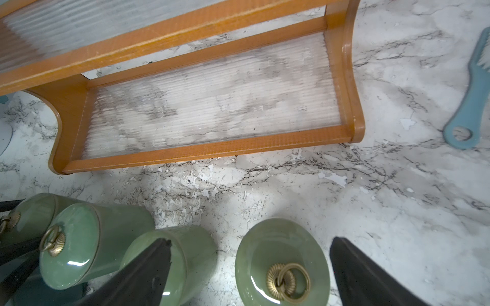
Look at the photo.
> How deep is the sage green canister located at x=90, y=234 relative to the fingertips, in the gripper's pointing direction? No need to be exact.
53mm
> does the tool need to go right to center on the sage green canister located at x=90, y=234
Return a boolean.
false
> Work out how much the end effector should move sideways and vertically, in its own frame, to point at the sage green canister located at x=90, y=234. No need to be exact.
left: 154mm and down: 55mm
